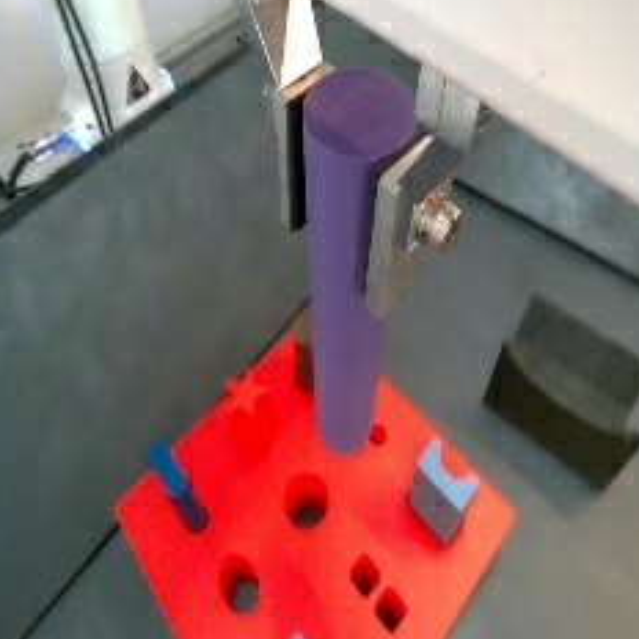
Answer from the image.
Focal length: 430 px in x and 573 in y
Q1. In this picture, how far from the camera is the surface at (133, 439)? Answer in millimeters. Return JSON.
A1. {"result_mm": 398}

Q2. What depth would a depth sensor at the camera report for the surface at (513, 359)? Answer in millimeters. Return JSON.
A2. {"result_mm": 384}

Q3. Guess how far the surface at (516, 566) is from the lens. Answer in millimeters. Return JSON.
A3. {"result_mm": 361}

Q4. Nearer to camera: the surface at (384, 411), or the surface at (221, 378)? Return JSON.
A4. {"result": "surface at (384, 411)"}

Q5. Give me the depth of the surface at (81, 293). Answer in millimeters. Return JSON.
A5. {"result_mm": 379}

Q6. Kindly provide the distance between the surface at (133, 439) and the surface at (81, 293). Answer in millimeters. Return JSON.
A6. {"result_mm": 110}

